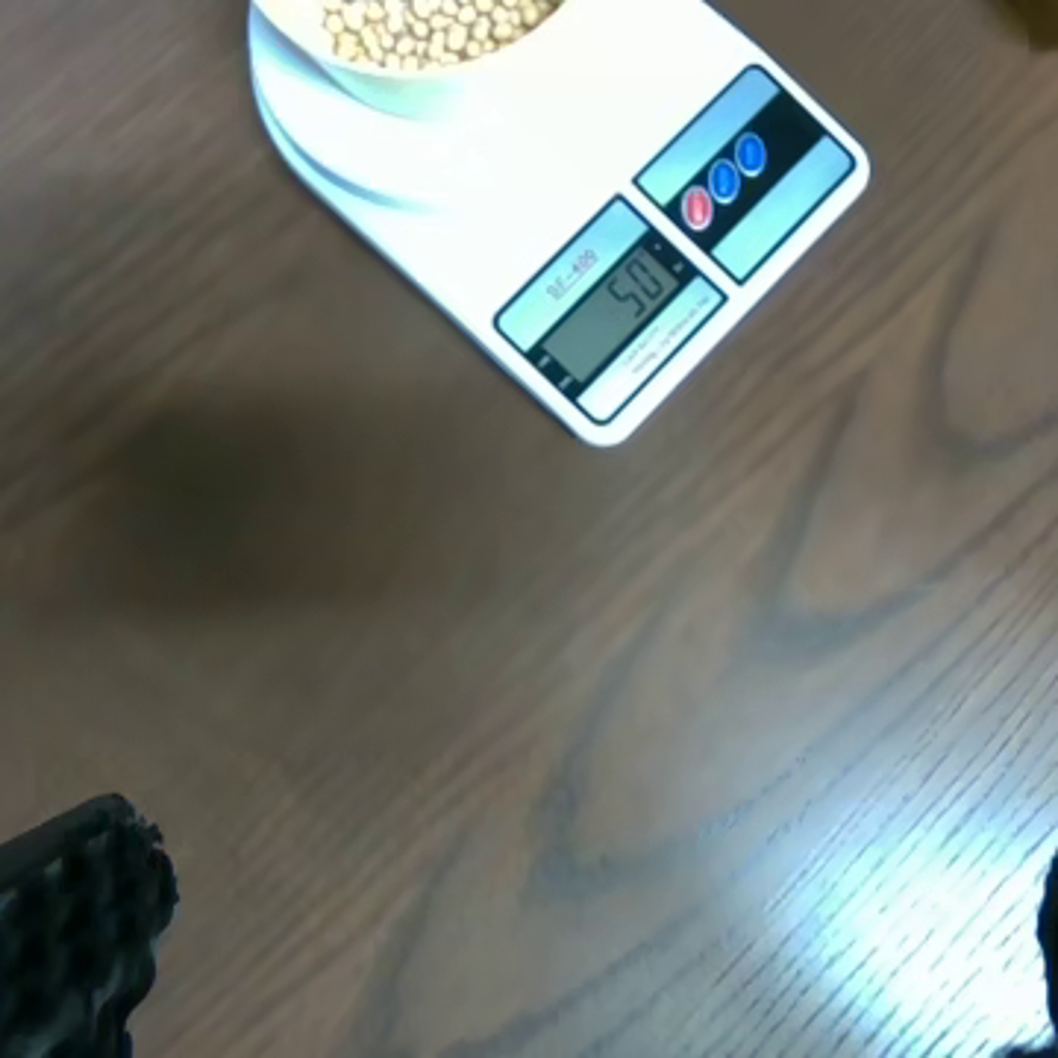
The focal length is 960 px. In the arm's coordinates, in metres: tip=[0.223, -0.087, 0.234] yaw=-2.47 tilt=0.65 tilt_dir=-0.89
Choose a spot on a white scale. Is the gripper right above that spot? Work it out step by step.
White scale: pixel (595, 210)
Where the gripper would land: (613, 759)
Gap right in the picture ≈ -0.008 m
Gap up in the picture ≈ 0.193 m
Picture right, in the arm's axes = (cos(yaw), sin(yaw)) = (cos(-2.47), sin(-2.47)) = (-0.783, -0.622)
Picture up, in the arm's axes = (-sin(yaw), cos(yaw)) = (0.622, -0.783)
Move = gap right × picture right + gap up × picture up = -0.008 × (-0.783, -0.622) + 0.193 × (0.622, -0.783) = (0.126, -0.146) m
New position = tip + move = (0.223, -0.087) + (0.126, -0.146) = (0.349, -0.233) m
Distance to move = √(0.126² + (-0.146)²) = 0.193 m
Lined up (within 0.02 m)? 0.193 ≥ 0.02, so no
